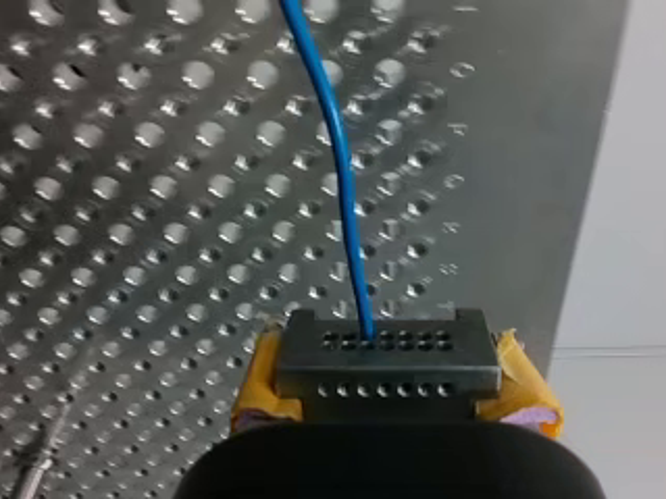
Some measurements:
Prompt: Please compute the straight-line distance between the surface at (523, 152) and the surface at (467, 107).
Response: approximately 27mm

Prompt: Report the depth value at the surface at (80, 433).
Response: approximately 314mm

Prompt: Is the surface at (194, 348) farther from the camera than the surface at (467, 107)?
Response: yep

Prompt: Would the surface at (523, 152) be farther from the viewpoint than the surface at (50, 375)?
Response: nope

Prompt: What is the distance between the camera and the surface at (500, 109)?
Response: approximately 206mm

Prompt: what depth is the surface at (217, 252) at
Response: approximately 245mm

